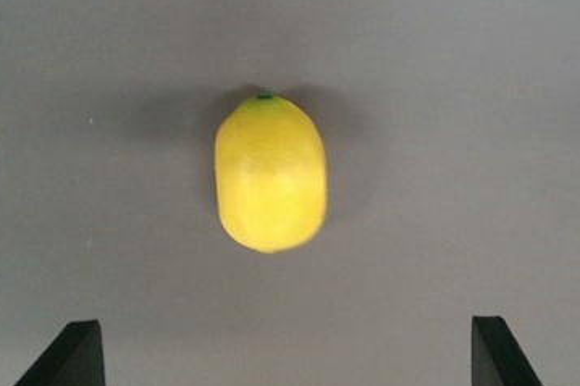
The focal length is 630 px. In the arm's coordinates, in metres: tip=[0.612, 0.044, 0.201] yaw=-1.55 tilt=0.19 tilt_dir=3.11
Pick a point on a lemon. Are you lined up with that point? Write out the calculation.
Lemon: at (270, 170)
Spot straight below the gripper: (307, 113)
Gap right in the image ~ -0.017 m
Gap up in the image ~ -0.021 m
Image right, in the arm's axes = (cos(yaw), sin(yaw)) = (cos(-1.55), sin(-1.55)) = (0.021, -1.000)
Image up, in the arm's axes = (-sin(yaw), cos(yaw)) = (1.000, 0.021)
Move = gap right * image right + gap up * image up = -0.017 * (0.021, -1.000) + (-0.021) * (1.000, 0.021) = (-0.021, 0.017) m
New position = tip + move = (0.612, 0.044) + (-0.021, 0.017) = (0.591, 0.061) m
Distance to move = sqrt((-0.021)**2 + 0.017**2) = 0.027 m
Lined up (within 0.02 m)? 0.027 >= 0.02, so no
